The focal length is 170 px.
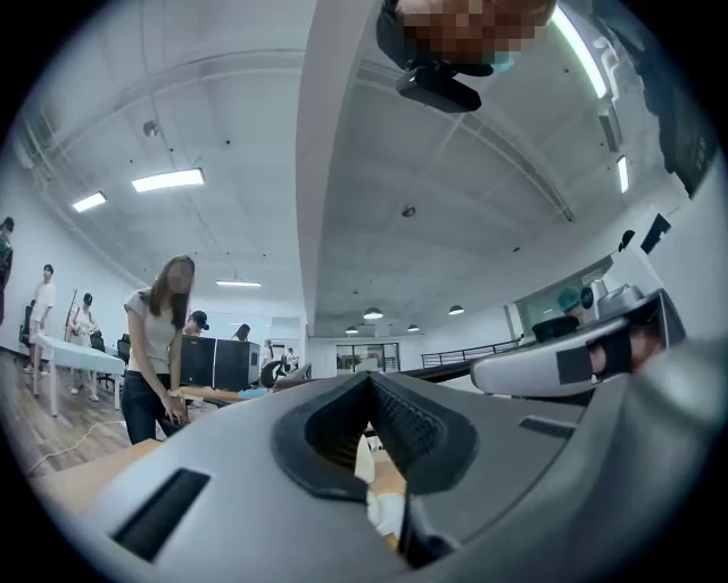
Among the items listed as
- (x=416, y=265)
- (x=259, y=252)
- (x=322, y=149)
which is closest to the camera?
(x=322, y=149)

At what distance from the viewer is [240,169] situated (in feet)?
6.140

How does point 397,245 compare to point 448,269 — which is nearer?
point 397,245

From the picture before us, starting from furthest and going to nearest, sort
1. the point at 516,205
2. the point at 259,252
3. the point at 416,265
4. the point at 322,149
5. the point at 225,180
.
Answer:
the point at 416,265, the point at 259,252, the point at 516,205, the point at 225,180, the point at 322,149

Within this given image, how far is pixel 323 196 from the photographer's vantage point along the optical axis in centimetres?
114.1

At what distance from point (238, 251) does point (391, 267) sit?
3949mm

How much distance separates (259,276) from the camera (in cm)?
459.8

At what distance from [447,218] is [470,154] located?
1318 millimetres

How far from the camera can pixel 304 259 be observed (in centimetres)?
183.1

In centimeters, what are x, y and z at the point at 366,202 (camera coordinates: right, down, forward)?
(3.7, -148.0, 270.2)

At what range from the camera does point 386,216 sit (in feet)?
9.908

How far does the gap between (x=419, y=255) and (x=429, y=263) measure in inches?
21.55

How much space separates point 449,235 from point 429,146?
6.860 ft

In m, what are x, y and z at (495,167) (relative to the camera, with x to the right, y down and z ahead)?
(2.049, -1.917, 1.965)

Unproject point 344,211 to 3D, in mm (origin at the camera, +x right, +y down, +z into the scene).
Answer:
(-361, -1385, 2848)

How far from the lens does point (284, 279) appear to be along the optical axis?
16.048 ft

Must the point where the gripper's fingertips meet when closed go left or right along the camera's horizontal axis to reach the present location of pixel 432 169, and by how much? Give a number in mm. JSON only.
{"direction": "right", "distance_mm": 1000}

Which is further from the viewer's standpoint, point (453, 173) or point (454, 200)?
point (454, 200)

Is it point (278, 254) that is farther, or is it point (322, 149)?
point (278, 254)

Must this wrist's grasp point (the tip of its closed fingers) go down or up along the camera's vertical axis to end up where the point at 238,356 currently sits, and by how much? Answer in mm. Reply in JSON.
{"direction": "down", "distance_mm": 552}

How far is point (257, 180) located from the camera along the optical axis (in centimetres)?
211.4

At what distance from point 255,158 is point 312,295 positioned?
2281 millimetres

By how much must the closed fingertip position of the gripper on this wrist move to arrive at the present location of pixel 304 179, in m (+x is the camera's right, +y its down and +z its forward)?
(-0.400, -0.774, 0.862)

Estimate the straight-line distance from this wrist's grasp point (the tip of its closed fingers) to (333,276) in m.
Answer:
4.778

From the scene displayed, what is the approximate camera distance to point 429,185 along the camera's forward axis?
239.7 cm

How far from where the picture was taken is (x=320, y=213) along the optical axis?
50.42 inches

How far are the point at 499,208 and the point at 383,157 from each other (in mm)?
2561
